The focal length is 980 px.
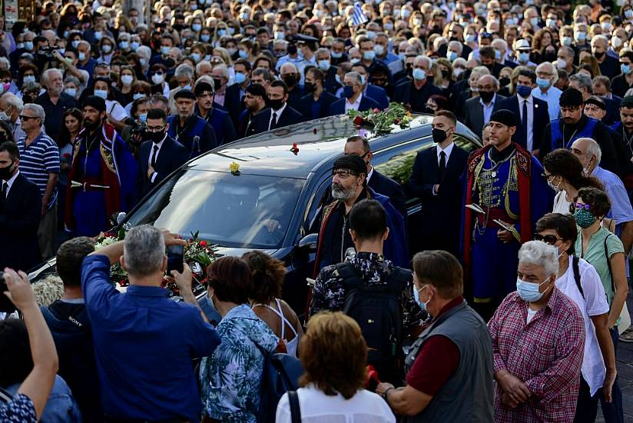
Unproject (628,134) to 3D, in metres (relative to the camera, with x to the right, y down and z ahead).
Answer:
(3.63, -0.89, 11.38)

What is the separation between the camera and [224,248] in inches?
306

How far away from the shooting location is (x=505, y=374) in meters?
5.49

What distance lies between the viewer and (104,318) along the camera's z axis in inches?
184

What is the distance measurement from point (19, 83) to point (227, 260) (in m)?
13.0

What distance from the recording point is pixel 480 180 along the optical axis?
8602 millimetres

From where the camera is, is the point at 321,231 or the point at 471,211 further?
the point at 471,211

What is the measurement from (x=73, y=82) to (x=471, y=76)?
20.3 ft

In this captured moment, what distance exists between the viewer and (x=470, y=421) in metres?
4.67

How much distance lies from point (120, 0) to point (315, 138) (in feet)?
68.5

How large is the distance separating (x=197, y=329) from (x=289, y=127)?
5946mm

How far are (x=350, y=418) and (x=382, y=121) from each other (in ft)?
21.6

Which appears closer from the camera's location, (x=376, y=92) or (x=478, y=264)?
(x=478, y=264)

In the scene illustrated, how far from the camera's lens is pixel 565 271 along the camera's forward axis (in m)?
6.02

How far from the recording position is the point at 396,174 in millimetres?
9625

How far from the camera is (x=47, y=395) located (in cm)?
421

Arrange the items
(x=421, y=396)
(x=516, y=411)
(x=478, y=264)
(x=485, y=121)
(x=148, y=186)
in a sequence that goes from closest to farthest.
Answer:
1. (x=421, y=396)
2. (x=516, y=411)
3. (x=478, y=264)
4. (x=148, y=186)
5. (x=485, y=121)

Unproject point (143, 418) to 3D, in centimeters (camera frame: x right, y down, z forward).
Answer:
(-84, 100, 475)

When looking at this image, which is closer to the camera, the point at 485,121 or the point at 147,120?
the point at 147,120

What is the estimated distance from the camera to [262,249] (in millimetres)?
7730

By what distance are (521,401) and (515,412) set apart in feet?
0.53

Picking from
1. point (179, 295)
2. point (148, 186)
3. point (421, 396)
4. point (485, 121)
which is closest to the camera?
point (421, 396)

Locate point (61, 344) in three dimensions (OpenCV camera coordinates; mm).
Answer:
(-1311, 684, 5004)
